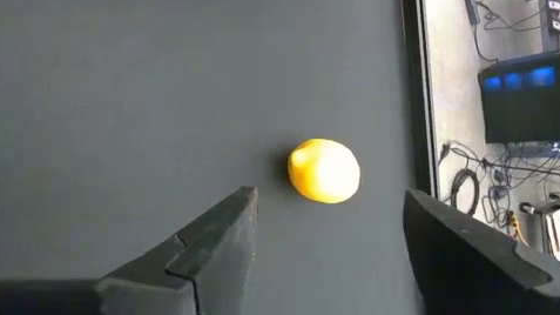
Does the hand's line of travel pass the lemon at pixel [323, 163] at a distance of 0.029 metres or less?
no
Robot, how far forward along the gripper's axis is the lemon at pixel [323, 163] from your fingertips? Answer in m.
0.182 metres
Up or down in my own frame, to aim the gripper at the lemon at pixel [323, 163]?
down
